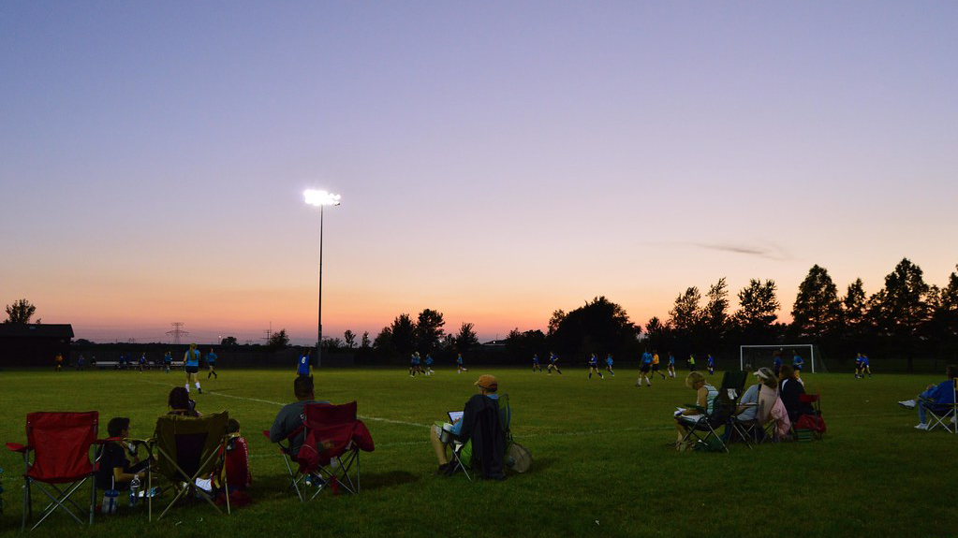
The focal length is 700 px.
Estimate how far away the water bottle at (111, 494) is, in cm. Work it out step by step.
Edge pixels: (113, 479), (109, 514)
Actual size ≈ 36.0 cm
Apparent size = √((113 - 109)² + (514 - 479)²) = 35 px
Distance = focal length × actual size / apparent size = 700 × 36.0 / 35 = 720.0 cm
